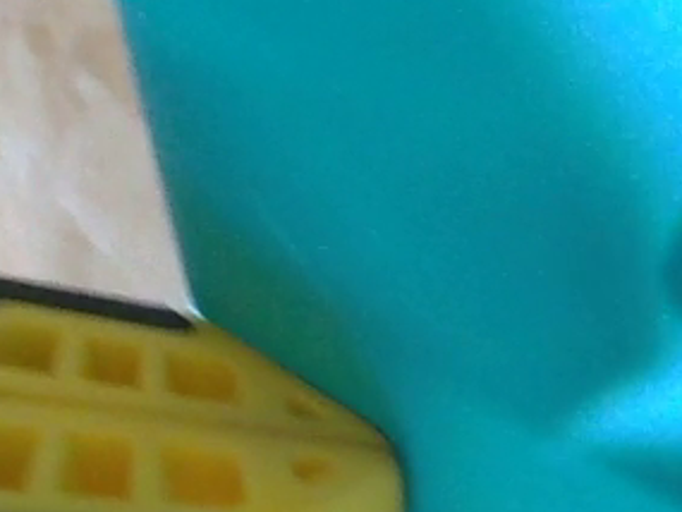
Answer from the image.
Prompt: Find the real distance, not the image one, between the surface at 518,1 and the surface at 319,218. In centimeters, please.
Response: Around 4.2 cm

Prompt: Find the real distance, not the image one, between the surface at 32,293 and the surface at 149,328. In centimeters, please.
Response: Around 1.7 cm

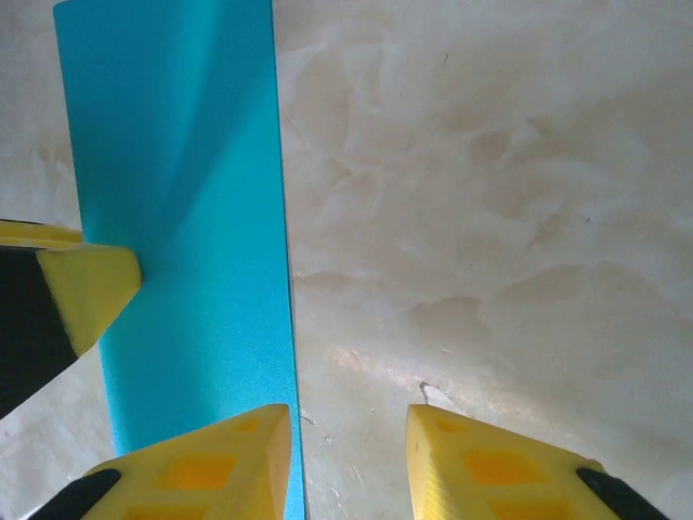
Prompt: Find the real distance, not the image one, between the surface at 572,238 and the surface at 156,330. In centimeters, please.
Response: Around 15.5 cm

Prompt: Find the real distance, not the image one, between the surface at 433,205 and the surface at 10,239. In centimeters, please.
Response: Around 14.9 cm

